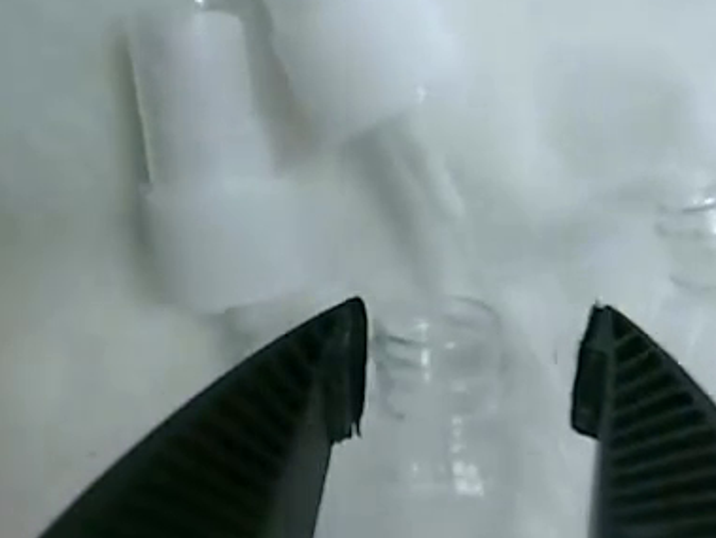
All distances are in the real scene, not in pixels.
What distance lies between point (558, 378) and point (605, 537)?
3.23 inches

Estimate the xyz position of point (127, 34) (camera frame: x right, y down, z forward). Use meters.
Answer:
(-0.041, -0.042, 0.154)

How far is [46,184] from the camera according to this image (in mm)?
163

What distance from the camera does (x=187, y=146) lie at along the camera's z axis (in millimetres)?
154

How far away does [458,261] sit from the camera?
0.166 metres

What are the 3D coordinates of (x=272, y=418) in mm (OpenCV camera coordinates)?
(-11, 19, 112)

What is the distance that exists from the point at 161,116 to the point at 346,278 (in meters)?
0.046

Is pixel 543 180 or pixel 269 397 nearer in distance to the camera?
pixel 269 397

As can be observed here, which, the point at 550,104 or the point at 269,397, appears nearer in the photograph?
the point at 269,397

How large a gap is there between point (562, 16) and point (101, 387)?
0.115 m

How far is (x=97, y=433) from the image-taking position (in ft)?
0.577

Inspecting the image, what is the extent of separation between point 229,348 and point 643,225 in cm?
8.5

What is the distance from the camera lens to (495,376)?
171 millimetres

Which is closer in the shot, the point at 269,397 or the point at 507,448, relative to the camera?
the point at 269,397

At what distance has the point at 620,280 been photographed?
6.69 inches

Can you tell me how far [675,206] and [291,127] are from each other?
0.076 m

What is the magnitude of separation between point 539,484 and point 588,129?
7.3 centimetres

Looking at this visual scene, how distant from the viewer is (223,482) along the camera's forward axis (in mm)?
102

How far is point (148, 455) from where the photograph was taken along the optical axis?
0.344 ft

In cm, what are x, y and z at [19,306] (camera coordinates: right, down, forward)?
(-6.5, 0.7, 17.0)

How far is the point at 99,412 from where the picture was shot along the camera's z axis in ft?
0.573
